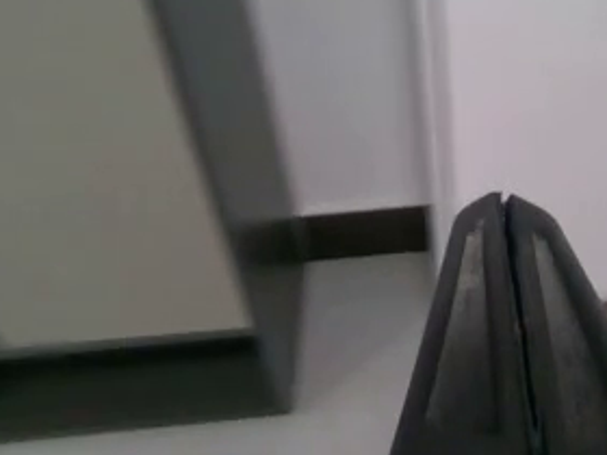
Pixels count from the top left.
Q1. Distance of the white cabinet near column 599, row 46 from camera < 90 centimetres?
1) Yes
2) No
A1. 1) Yes

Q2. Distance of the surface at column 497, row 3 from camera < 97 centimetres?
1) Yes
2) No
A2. 1) Yes

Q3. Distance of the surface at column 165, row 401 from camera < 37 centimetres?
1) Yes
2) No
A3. 2) No

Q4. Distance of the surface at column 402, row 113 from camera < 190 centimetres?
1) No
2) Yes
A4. 2) Yes

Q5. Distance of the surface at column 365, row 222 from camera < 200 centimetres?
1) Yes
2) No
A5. 1) Yes

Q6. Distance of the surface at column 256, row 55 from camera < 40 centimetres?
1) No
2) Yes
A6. 1) No

